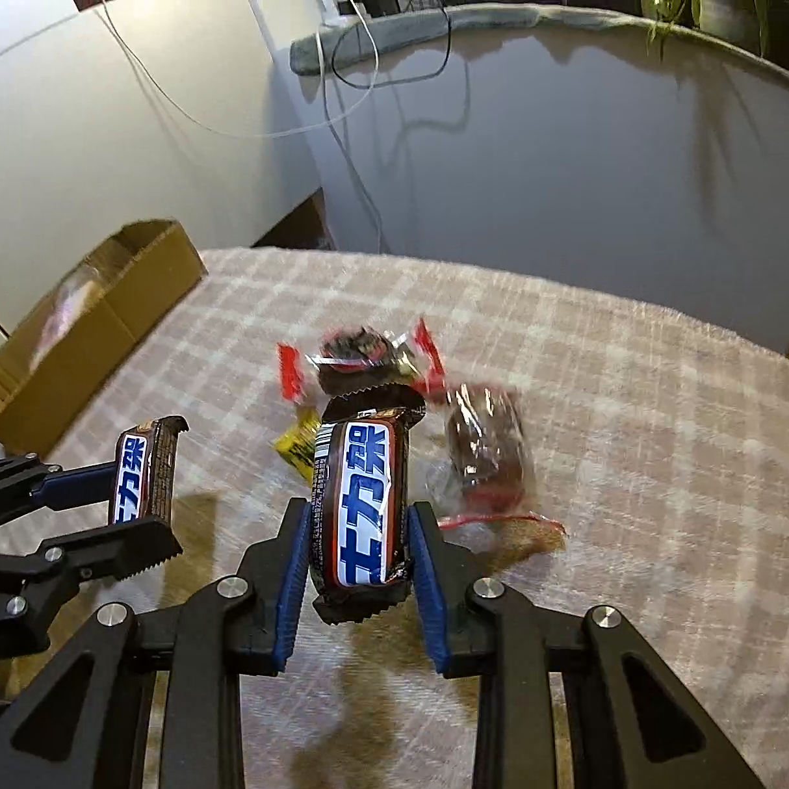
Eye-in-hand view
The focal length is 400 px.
1. What does the blue-and-white label at (364, 494) measure across? (in cm)
About 1.5 cm across.
2. Quick check: how far is the blue-and-white label at (364, 494) from the cardboard box at (148, 265)? (in cm)
Looks like 30.0 cm.
3. Who is nearer to the camera, the blue-and-white label at (364, 494) or the cardboard box?
the blue-and-white label
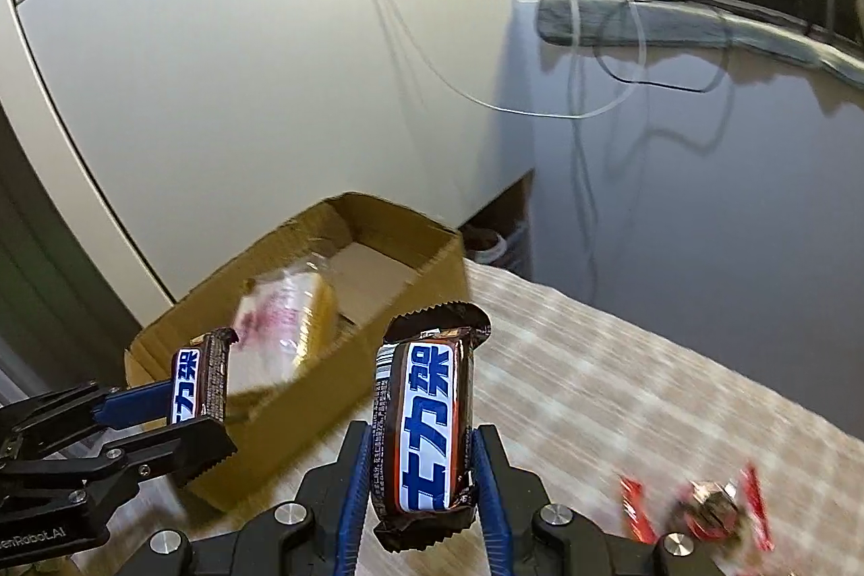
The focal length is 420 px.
4. Quick check: how far is the cardboard box at (375, 289) from the blue-and-white label at (427, 423)? (in cm)
Looks like 26.0 cm.
5. Who is nearer to the camera, the blue-and-white label at (427, 423) or the cardboard box at (375, 289)?
the blue-and-white label
